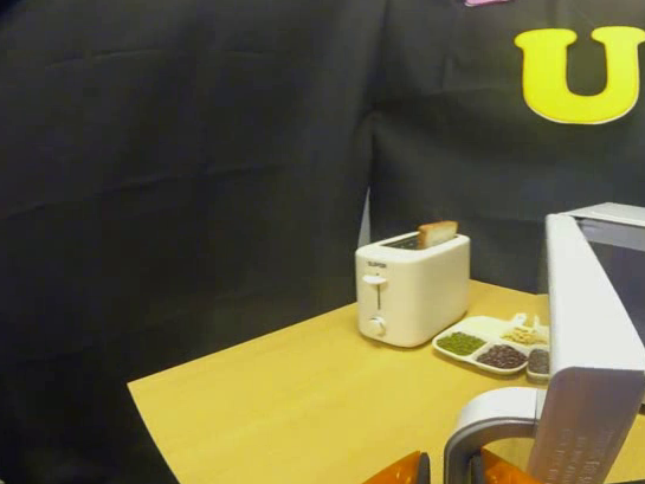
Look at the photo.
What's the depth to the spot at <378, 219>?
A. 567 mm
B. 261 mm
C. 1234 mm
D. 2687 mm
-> C
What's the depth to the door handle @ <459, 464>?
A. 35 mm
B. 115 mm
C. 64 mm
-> B
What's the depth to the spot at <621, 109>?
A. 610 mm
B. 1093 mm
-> A
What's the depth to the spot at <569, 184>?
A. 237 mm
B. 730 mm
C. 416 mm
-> B
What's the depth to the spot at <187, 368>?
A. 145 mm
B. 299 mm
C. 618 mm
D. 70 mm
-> C
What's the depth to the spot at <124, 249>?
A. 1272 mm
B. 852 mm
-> B
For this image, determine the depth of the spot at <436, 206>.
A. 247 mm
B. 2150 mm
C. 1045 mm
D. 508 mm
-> C
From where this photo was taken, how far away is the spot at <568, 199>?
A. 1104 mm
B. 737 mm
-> B
